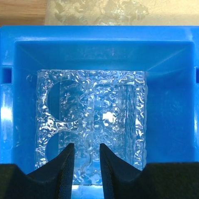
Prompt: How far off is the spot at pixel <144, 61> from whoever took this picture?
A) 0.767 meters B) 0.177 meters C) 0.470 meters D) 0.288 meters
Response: B)

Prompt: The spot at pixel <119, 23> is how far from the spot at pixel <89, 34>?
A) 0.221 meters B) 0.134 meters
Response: B)

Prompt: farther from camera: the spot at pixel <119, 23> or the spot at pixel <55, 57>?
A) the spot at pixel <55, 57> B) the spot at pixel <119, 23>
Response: B)

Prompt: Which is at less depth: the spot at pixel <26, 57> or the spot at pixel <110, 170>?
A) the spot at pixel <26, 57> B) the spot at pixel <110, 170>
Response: B)

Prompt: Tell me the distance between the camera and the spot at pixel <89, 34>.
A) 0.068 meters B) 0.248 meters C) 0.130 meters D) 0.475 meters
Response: C)

